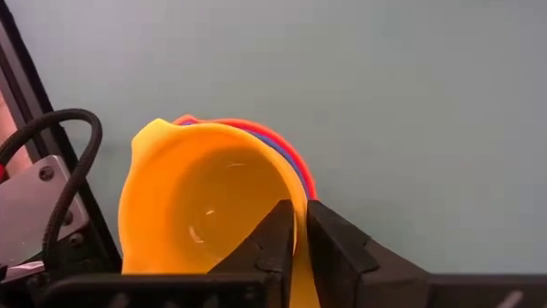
**I'd like the distance from the camera to the spot at pixel [183, 118]. I need it in centimeters. Use a full sentence.**
The range from the camera to the spot at pixel [183, 118] is 18.3 centimetres.

**Checking: how far is the spot at pixel [190, 65] from my camera right now (centimeters)? Use a full sentence.**
From the lens, the spot at pixel [190, 65] is about 19.9 centimetres away.

**Please estimate how far the spot at pixel [183, 118] lies from the spot at pixel [468, 77]. I need it in centimeters. Use a full sentence.**
A string stretched from the spot at pixel [183, 118] to the spot at pixel [468, 77] would measure 18.0 centimetres.

**Is it more than 10 centimetres from the camera to the spot at pixel [489, 98]?**
Yep

**From the camera, how far is the spot at pixel [83, 11] (centimeters)? Use a full sentence.**
The camera is separated from the spot at pixel [83, 11] by 20.9 centimetres.

**Tell me the distance between the camera and the spot at pixel [429, 177]. I need it in centimeters. Use a full sentence.**
The range from the camera to the spot at pixel [429, 177] is 17.8 centimetres.

